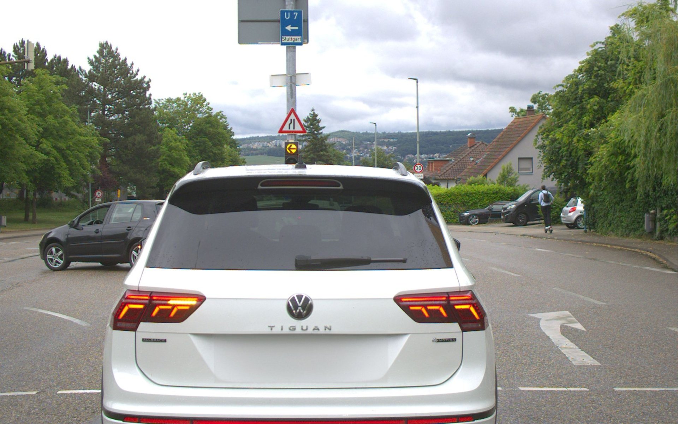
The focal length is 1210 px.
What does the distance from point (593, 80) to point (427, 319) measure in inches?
1679

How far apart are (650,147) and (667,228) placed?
7013mm

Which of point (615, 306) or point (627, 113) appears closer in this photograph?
point (615, 306)

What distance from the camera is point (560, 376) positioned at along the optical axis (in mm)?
10242

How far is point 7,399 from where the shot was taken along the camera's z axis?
9.06m

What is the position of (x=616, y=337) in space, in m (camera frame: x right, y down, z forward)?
(2.98, 1.37, 12.88)

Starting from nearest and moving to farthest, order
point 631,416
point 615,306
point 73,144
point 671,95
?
point 631,416
point 615,306
point 671,95
point 73,144

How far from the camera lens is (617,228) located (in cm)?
4481

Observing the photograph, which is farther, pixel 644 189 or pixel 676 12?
pixel 644 189

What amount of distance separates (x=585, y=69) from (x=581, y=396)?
3943cm

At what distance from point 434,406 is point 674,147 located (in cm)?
2775

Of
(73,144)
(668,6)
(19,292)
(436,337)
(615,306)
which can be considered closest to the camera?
(436,337)

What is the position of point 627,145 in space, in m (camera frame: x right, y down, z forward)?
(9.43, -2.02, 39.29)

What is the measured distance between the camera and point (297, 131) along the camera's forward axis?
34.0m

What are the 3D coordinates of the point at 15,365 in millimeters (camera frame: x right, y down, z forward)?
(-2940, 1428, 11050)

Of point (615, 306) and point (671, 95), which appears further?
point (671, 95)

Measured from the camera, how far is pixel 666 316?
50.7ft

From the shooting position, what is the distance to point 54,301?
17638 mm

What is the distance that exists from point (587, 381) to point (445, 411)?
5.29 m

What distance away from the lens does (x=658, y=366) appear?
35.6 ft

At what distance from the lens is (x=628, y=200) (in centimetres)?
4266

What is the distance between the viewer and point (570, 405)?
8.92 m

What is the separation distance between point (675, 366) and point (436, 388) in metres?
6.40
